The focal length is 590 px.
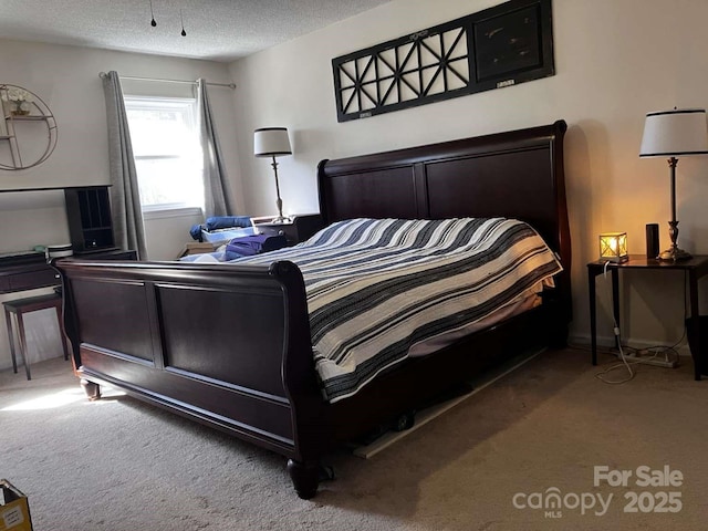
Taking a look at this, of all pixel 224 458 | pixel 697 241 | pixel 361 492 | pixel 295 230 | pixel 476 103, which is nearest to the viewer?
pixel 361 492

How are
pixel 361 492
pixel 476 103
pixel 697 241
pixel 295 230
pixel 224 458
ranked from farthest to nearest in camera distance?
1. pixel 295 230
2. pixel 476 103
3. pixel 697 241
4. pixel 224 458
5. pixel 361 492

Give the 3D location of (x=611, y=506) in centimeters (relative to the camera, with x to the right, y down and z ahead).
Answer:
(82, 77, 187)

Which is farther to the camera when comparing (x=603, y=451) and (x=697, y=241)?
(x=697, y=241)

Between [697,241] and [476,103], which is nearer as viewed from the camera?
[697,241]

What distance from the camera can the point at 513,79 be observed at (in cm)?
358

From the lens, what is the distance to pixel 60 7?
12.0ft

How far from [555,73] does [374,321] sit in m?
2.05

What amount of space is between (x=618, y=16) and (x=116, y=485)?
3339mm

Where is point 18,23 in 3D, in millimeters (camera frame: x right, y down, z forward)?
(-2237, -1611, 3912)

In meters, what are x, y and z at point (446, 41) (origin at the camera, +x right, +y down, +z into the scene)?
(0.61, -1.47, 3.86)

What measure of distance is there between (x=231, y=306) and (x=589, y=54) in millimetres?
2446

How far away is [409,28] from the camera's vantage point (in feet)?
13.3

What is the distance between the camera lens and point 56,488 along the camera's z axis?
7.67ft

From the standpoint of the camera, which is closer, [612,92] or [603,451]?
[603,451]

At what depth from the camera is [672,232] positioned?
117 inches

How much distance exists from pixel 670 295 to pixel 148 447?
2.79 metres

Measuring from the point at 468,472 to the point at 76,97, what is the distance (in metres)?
4.10

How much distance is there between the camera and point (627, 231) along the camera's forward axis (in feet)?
10.9

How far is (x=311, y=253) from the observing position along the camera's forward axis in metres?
3.56

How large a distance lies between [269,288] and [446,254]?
1284 millimetres

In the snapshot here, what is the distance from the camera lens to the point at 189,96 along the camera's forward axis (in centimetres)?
526

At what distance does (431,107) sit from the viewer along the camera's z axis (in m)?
4.03
